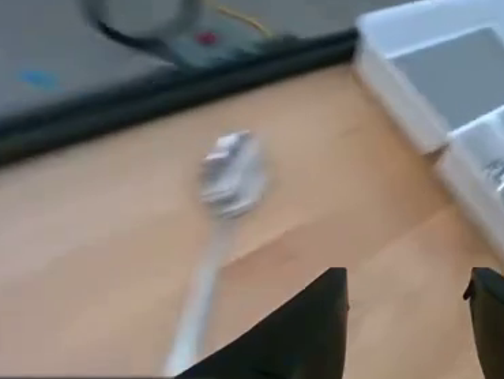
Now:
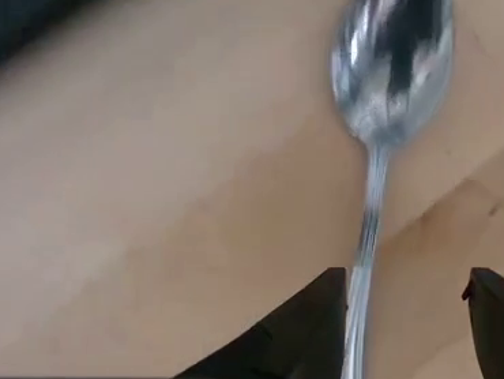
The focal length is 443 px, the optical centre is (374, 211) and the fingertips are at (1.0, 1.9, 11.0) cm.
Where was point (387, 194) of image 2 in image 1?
[226, 242]
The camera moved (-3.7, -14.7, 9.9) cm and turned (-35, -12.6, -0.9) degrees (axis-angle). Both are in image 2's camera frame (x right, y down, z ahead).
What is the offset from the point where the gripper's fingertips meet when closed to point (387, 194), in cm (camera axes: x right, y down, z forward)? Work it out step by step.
Same point in image 1: (226, 242)
Lens distortion: small
With the camera's turn undone = (226, 242) rotated by (35, 12.6, 0.9) degrees = (318, -52)
Disparity in y = -52 - 194 = -246 px
Pixels from centre = -52 - 211 = -263 px
Depth = (focal length · move down - pixels from centre · move ahead) / disparity = (443 · (-14.7) - (-263) · 9.9) / (-246) = (-6512.1 - (-2603.7)) / (-246) = -3908.4 / (-246) = 15.9 cm
Right of the camera = (x - centre x) · depth / focal length = (387 - 374) · 15.9 / 443 = 0.5 cm
Down from the camera = (y - centre y) · depth / focal length = (194 - 211) · 15.9 / 443 = -0.6 cm
Offset = (right, down, depth) - fingertips = (0.5, -0.6, 15.9) - (1.0, 1.9, 11.0) = (-0.5, -2.5, 4.9) cm
Between the fingers? no
